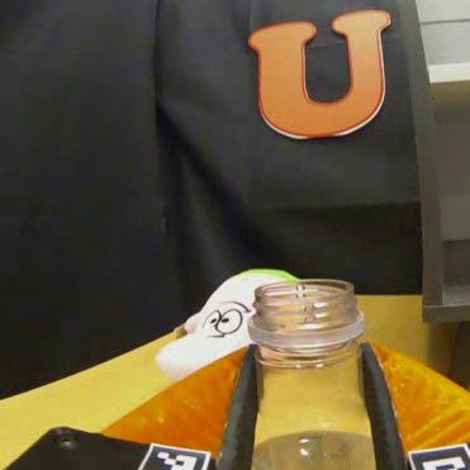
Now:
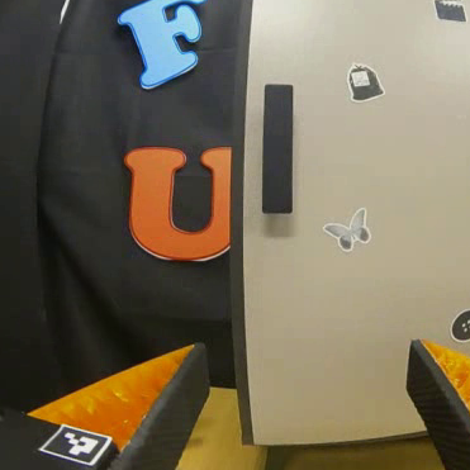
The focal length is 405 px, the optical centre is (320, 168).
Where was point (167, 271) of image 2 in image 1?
[304, 152]
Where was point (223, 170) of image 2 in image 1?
[360, 33]
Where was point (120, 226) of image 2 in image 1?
[248, 109]
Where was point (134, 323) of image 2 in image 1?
[265, 218]
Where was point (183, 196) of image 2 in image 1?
[316, 68]
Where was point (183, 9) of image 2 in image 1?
out of view
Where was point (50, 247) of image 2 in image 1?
[167, 150]
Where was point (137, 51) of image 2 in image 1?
out of view
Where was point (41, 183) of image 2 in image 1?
[155, 83]
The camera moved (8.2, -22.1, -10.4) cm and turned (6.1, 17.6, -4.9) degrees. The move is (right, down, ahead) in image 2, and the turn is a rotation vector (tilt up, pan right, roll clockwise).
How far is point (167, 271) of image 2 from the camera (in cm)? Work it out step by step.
Match in image 1: (304, 152)
Lens distortion: too large to triangulate
Estimated depth ~ 82.3 cm
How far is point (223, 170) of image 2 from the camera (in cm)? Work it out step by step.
Match in image 1: (360, 33)
Lens distortion: too large to triangulate
Estimated depth ~ 86.7 cm
